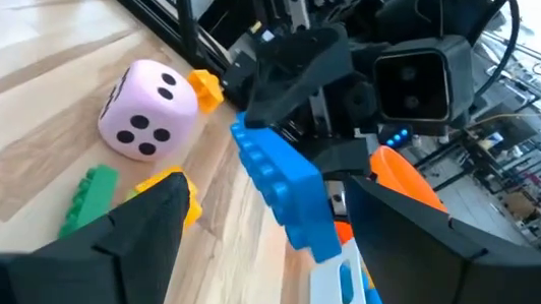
To tap the green block located at (92, 197) on the edge nearest to the gripper, which edge should the gripper aim for, left or right as seen by the camera?
Answer: right
Suppose the yellow block located at (202, 80) and the green block located at (92, 197) were shifted, keeping their distances from the camera, so it looked straight through both. Which would be at the back, the yellow block located at (202, 80) or the green block located at (92, 197)?
Answer: the yellow block
In this photo, which way should my eyes move to go from the yellow block located at (202, 80) to the green block located at (92, 197), right or left?
Answer: left
In the OpenGL convention, where the camera looks down the negative z axis, which object has a z value nearer to zero, the green block located at (92, 197) or the yellow block located at (202, 80)?
Answer: the green block
Would a sideways shift to the camera's left take the gripper toward or away from the yellow block located at (202, 80)?
Answer: toward
